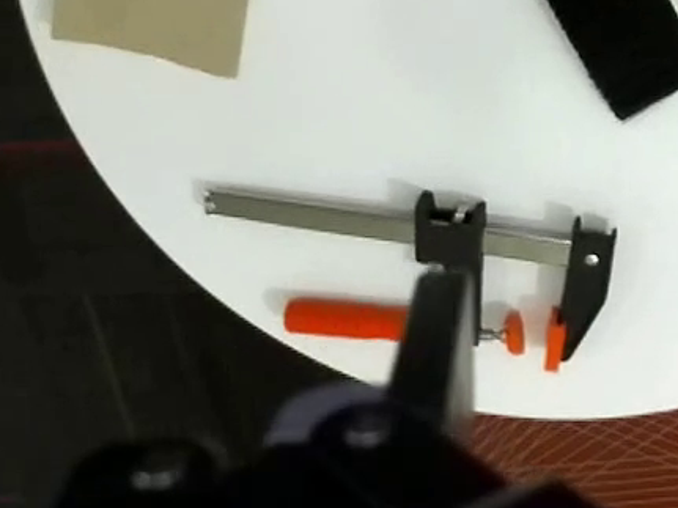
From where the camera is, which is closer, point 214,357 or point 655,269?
point 655,269

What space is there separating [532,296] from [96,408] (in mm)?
1166

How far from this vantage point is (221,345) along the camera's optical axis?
1.67 m

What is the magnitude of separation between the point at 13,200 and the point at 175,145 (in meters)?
0.94

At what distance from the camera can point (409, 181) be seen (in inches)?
27.86

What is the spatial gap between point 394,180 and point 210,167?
111 millimetres

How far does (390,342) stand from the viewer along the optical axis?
76.0 cm

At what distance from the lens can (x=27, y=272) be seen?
1.67 metres

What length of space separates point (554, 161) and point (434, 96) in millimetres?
82

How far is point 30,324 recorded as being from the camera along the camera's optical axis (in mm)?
1721

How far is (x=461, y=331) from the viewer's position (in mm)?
143

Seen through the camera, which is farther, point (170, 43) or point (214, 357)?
point (214, 357)

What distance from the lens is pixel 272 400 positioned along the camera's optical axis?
1718 millimetres

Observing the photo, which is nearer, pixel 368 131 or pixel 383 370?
pixel 368 131

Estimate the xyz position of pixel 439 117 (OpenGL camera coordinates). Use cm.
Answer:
(5.9, 8.1, -68.1)

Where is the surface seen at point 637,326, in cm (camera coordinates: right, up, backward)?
(19.5, -4.8, -73.9)

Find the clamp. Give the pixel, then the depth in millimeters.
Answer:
(449, 231), 697 millimeters

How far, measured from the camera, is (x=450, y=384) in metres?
0.13
